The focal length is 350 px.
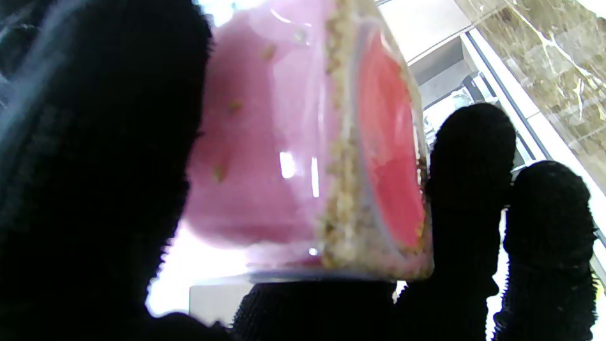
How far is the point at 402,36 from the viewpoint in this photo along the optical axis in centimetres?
81.9

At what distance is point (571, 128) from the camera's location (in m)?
0.41

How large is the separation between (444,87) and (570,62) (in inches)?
16.51

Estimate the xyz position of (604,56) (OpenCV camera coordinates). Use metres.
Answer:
(0.248, -0.094, 0.270)

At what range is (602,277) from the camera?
0.45 m

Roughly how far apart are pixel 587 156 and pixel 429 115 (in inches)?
13.51

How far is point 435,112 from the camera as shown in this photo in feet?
2.37

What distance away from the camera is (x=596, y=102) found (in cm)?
31.8

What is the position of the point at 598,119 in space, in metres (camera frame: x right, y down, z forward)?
(0.299, -0.052, 0.331)

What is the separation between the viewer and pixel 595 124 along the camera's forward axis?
34.4 centimetres

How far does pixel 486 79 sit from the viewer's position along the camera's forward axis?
686mm

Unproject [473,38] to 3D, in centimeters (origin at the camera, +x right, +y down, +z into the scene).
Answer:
(36.5, -28.1, 73.1)

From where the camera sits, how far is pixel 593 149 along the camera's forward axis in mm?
382

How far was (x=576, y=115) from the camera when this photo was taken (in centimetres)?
38.1
